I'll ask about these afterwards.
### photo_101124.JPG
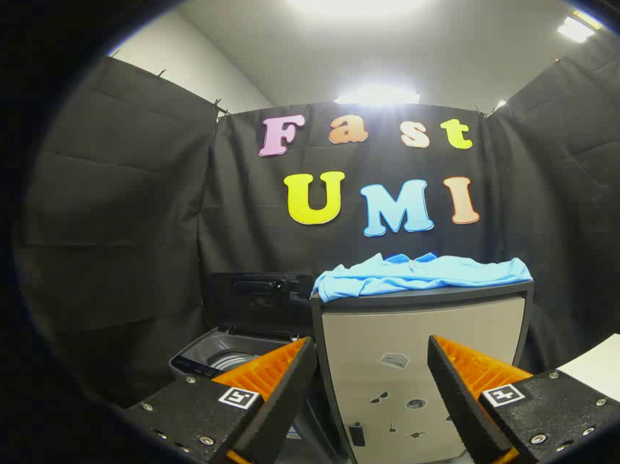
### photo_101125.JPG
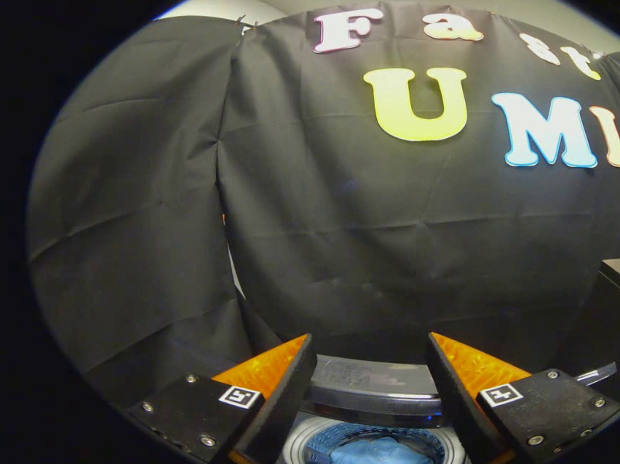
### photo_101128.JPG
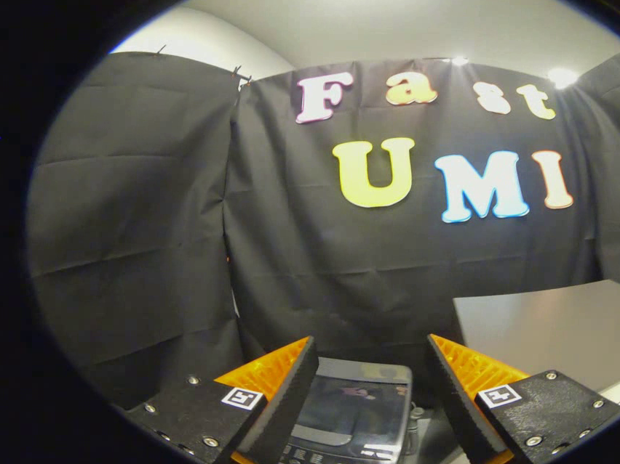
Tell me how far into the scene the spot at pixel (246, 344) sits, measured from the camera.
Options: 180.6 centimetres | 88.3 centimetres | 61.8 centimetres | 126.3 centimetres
88.3 centimetres
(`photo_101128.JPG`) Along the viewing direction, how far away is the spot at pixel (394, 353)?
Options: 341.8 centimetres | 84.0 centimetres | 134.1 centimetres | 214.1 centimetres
84.0 centimetres
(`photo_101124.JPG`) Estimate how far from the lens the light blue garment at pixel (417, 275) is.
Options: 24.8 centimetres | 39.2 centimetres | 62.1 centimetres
39.2 centimetres
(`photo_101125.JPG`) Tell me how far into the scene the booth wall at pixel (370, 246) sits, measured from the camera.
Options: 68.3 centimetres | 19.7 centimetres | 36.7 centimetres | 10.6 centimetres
68.3 centimetres
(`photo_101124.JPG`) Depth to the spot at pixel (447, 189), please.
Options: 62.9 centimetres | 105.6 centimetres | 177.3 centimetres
105.6 centimetres
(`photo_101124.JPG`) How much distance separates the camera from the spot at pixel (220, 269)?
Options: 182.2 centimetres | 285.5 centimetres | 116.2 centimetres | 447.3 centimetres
116.2 centimetres
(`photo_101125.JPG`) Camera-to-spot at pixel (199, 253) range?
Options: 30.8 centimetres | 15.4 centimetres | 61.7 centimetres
61.7 centimetres
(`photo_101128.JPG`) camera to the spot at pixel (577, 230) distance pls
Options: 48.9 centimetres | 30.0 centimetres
48.9 centimetres
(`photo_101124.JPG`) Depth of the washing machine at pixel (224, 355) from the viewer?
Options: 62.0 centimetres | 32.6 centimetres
62.0 centimetres
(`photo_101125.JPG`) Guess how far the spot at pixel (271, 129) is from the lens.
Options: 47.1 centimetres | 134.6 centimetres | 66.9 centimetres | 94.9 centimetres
66.9 centimetres
